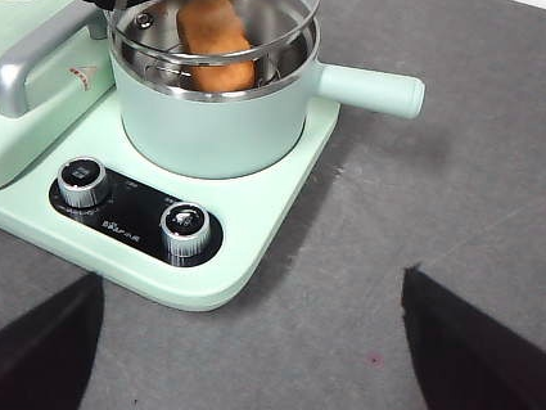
**Question:** Quick one: is the orange-brown potato located at (210, 27) leftward of the tool tip? (Y/N)
**Answer:** Y

**Question:** How far should I advance the hand so its fingertips are level with the orange-brown potato located at (210, 27)?
**Answer:** Something like 33 centimetres.

